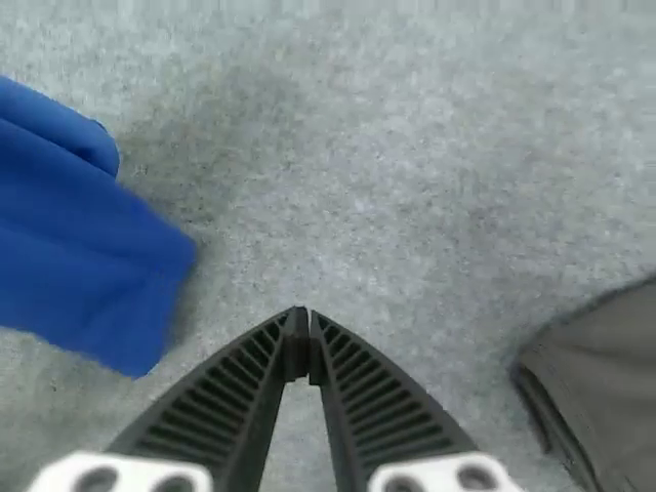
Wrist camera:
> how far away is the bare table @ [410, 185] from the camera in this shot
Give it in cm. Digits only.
33.5
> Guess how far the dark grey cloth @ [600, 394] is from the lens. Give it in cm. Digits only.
29.3
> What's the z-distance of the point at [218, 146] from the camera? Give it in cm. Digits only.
33.4
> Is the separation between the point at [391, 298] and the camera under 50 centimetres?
Yes
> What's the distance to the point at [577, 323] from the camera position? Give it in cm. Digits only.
31.6
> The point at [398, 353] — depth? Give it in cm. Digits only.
31.5
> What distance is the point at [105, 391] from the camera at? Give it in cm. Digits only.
30.0
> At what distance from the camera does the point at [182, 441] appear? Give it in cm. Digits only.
8.4
